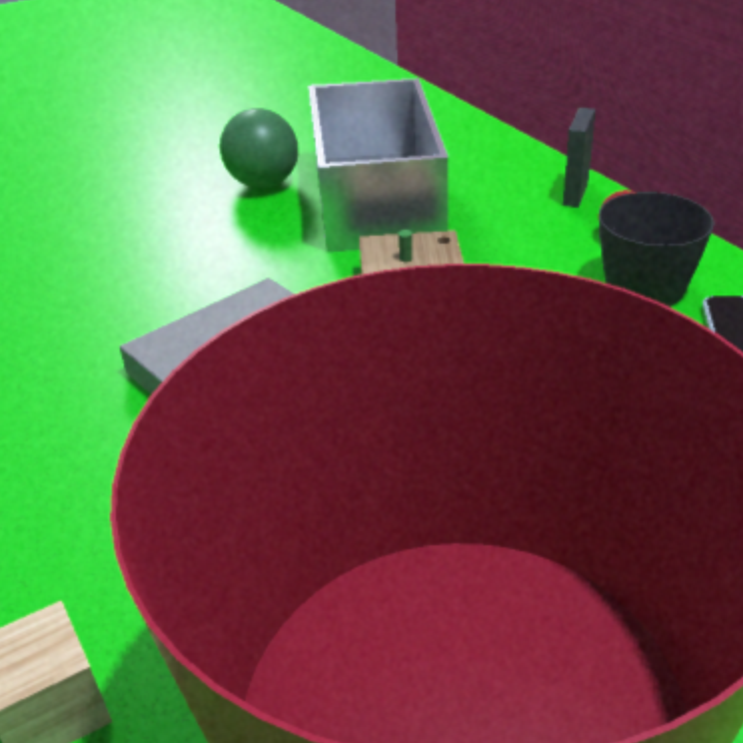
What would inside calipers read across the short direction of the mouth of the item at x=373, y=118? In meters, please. 0.086 meters
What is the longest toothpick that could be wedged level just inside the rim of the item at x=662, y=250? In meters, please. 0.075 meters
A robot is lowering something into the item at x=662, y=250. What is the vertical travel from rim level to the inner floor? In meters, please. 0.051 meters
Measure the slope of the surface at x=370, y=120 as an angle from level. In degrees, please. 90°
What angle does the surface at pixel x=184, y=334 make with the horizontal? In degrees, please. 0°
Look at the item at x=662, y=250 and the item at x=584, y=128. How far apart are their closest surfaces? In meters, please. 0.089 meters
